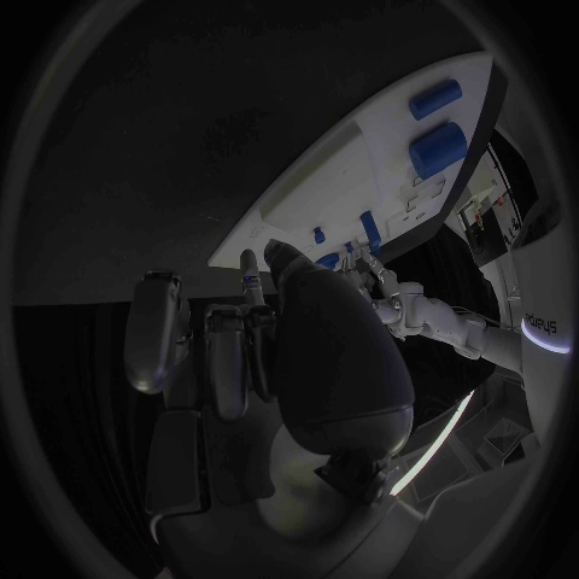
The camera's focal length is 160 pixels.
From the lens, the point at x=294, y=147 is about 11.0 centimeters away.
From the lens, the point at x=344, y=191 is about 14.2 centimeters away.
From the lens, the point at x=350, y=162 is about 10.9 centimeters away.
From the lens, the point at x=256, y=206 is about 14.8 centimeters away.
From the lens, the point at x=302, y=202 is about 13.9 centimeters away.
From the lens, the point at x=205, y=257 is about 20.3 centimeters away.
